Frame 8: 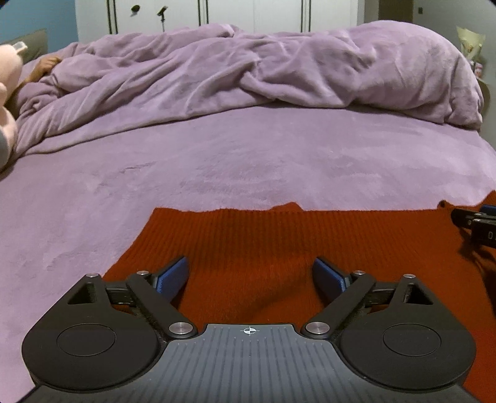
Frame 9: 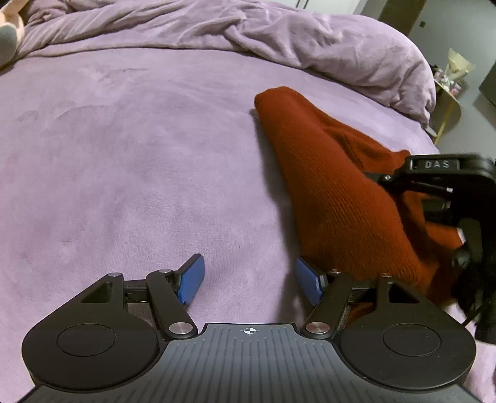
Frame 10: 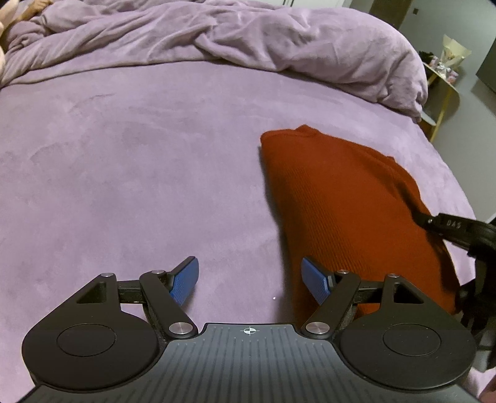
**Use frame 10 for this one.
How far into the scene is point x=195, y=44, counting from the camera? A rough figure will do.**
43 cm

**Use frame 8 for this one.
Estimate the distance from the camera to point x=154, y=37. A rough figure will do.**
48 cm

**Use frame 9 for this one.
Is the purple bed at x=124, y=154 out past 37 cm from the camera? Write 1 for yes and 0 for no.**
0

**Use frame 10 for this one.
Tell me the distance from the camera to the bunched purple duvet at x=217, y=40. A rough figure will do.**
43 cm

